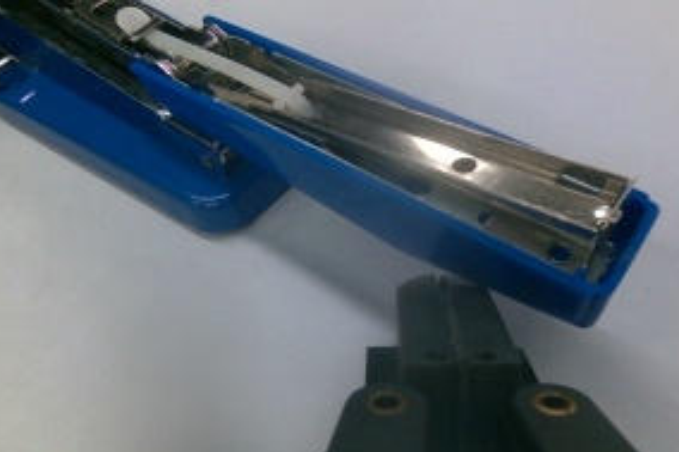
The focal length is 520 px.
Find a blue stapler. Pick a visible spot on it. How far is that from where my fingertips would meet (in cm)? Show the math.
Where the fingertips would meet: pixel (432, 316), depth ≈ 11.2 cm
Blue stapler: pixel (213, 120), depth ≈ 11.4 cm
Ahead = object depth - fingertip depth = 11.4 - 11.2 = 0.2 cm
Right of the fingertips ≈ -4.8 cm
Down from the fingertips ≈ -4.3 cm
Straight-line distance = √(ahead² + right² + down²) = √(0.2² + (-4.8)² + (-4.3)²) = 6.4 cm
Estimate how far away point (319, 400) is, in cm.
10.8
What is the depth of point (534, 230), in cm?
8.5
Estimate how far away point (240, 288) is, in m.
0.123
